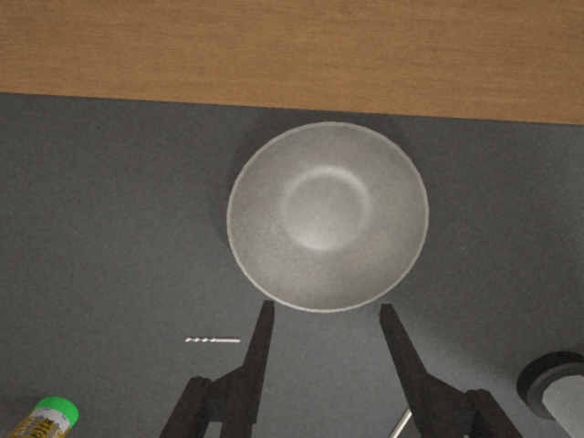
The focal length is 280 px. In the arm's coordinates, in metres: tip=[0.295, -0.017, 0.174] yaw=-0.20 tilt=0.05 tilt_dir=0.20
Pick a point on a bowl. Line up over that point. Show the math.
Bowl: at (328, 216)
Going straight down, the gripper lands at: (311, 218)
Gap right in the picture ~ 0.017 m
Gap up in the picture ~ 0.002 m
Picture right, in the arm's axes = (cos(yaw), sin(yaw)) = (cos(-0.20), sin(-0.20)) = (0.980, -0.199)
Picture up, in the arm's axes = (-sin(yaw), cos(yaw)) = (0.199, 0.980)
Move = gap right * picture right + gap up * picture up = 0.017 * (0.980, -0.199) + 0.002 * (0.199, 0.980) = (0.017, -0.001) m
New position = tip + move = (0.295, -0.017) + (0.017, -0.001) = (0.312, -0.018) m
Length of the move = sqrt(0.017**2 + (-0.001)**2) = 0.017 m
Lined up to begin with (within 0.02 m)? 0.017 < 0.02, so yes
